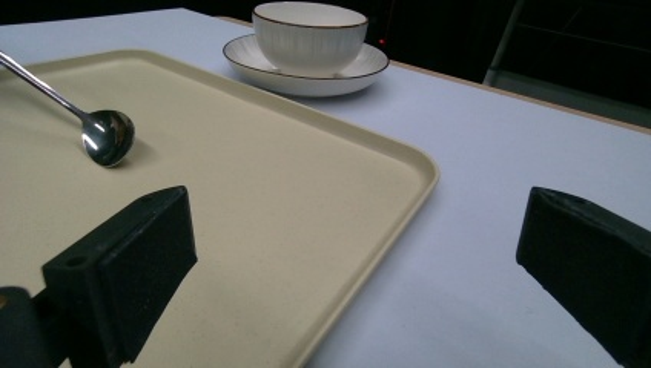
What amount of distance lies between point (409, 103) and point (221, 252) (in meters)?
0.250

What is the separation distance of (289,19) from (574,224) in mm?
358

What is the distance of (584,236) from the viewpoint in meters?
0.072

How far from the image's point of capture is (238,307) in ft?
0.467

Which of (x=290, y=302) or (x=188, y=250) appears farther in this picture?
(x=290, y=302)

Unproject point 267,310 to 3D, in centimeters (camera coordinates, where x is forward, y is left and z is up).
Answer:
(14.2, 2.4, -5.4)

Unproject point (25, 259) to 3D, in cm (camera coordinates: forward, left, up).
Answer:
(15.4, 13.9, -3.5)

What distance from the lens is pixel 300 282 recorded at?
0.155 meters

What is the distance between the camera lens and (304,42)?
0.292m

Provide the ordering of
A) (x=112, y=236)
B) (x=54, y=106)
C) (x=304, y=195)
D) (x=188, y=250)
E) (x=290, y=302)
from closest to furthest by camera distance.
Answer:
(x=112, y=236) → (x=188, y=250) → (x=290, y=302) → (x=304, y=195) → (x=54, y=106)

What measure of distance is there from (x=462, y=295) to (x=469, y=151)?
0.150 meters

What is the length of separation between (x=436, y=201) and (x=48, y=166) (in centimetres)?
25.0

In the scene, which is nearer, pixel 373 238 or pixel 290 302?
pixel 290 302

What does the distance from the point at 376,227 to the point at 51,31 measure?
0.531 metres

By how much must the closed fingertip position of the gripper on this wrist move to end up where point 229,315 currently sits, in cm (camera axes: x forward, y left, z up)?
(2.7, 4.9, -4.7)

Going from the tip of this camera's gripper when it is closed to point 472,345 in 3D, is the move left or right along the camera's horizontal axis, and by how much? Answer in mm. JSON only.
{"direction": "right", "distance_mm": 53}

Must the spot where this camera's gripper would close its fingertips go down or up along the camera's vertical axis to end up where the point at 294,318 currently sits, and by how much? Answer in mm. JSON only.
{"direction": "down", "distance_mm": 48}

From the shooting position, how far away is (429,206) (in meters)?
0.211

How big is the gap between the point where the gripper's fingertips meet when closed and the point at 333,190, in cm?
9.9

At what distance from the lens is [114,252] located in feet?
0.194

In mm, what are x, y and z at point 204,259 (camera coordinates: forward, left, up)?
(161, 58, -36)

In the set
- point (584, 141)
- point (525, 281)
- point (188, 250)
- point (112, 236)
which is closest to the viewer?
point (112, 236)

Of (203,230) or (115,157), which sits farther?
(115,157)

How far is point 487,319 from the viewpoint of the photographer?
14.9 cm

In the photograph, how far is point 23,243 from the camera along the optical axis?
0.162 m

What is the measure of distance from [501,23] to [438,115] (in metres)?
1.477

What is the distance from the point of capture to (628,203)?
0.761 ft
